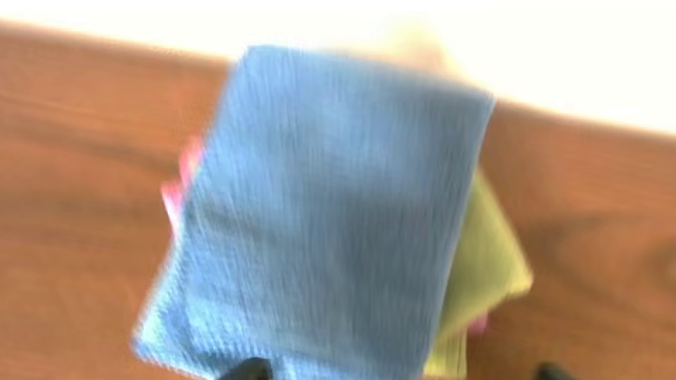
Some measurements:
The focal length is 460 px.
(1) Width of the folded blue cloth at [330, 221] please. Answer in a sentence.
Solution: A grasp on the folded blue cloth at [330, 221] requires a jaw opening of about 4.5 inches.
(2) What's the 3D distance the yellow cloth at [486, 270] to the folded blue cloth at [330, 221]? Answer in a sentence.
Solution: The vector from the yellow cloth at [486, 270] to the folded blue cloth at [330, 221] has a length of 3.1 inches.
